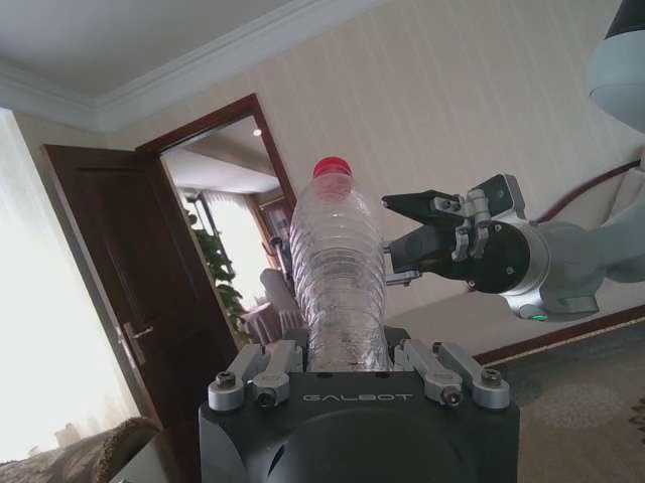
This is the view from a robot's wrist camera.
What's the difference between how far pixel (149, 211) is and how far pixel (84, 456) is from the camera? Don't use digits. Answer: one hundred thirty-nine centimetres
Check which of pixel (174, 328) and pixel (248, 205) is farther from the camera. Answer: pixel (248, 205)
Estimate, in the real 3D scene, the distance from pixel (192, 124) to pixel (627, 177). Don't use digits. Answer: two hundred sixty-one centimetres
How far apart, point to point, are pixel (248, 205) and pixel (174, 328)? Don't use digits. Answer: one hundred fifty-nine centimetres
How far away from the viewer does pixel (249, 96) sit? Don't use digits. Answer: two hundred fifty-one centimetres
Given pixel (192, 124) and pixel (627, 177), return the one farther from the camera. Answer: pixel (192, 124)
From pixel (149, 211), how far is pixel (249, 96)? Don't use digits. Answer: ninety-seven centimetres
